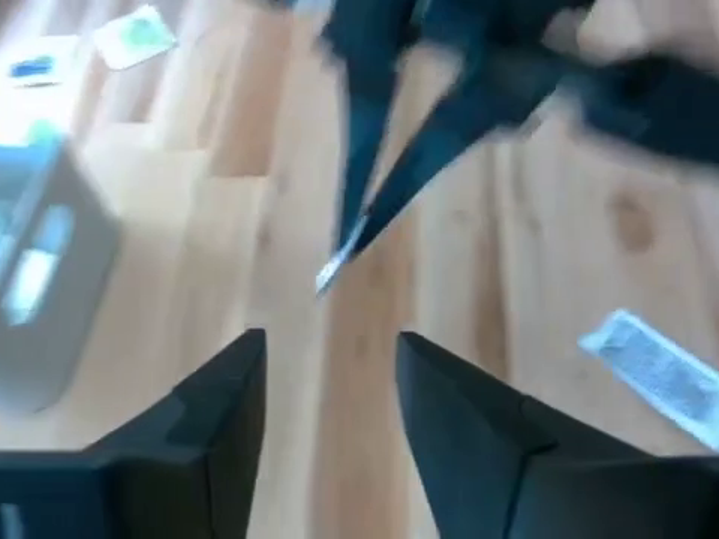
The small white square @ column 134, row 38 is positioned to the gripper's left.
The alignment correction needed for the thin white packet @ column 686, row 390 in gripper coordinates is 16.1 centimeters right and 6.4 centimeters down.
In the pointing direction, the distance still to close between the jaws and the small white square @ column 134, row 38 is 31.4 centimeters.
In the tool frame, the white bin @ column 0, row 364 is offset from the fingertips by 13.6 centimeters left, 5.1 centimeters down and 8.2 centimeters forward.
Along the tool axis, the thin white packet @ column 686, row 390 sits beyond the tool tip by 8.4 centimeters.
